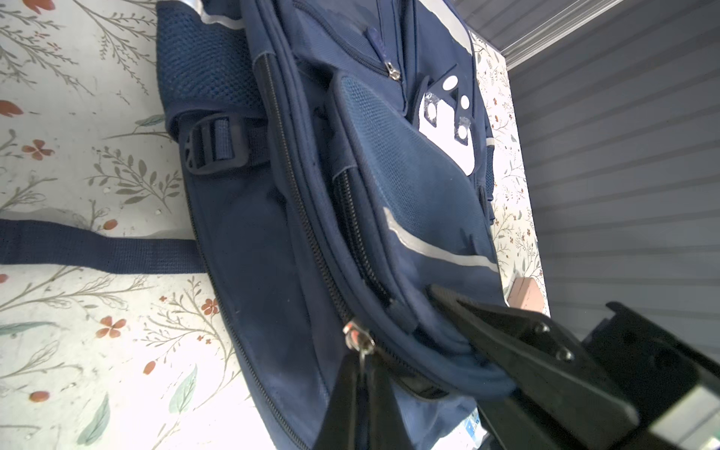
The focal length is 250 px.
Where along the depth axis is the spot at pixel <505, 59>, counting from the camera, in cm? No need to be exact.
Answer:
68 centimetres.
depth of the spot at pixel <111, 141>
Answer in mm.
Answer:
180 millimetres.
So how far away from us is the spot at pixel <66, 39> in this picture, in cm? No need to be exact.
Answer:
17 centimetres.
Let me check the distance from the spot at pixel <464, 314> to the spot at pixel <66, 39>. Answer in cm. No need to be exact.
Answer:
30 centimetres.
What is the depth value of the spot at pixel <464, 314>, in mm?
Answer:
117 millimetres.
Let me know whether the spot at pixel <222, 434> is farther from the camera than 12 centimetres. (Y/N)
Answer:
Y.
